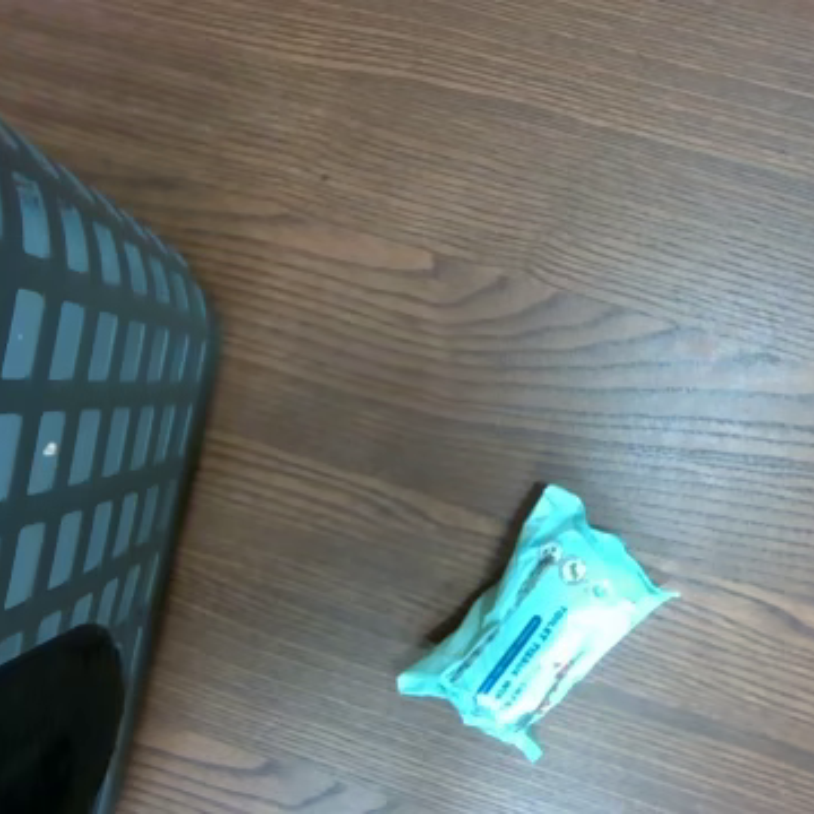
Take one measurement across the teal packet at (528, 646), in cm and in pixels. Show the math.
True span ~ 11.6 cm
Opposite edges: (468, 725), (613, 537)
Span in pixels = sqrt((613 - 468)**2 + (725 - 537)**2) = 237 px
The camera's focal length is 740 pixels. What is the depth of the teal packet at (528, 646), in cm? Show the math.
Depth = focal length * true span / span in pixels = 740 * 11.6 / 237 = 36.2 cm
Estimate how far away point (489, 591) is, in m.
0.370
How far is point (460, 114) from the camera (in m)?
0.389
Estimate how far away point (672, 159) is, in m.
0.386
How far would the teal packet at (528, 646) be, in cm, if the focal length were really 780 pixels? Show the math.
Depth = focal length * true span / span in pixels = 780 * 11.6 / 237 = 38.2 cm
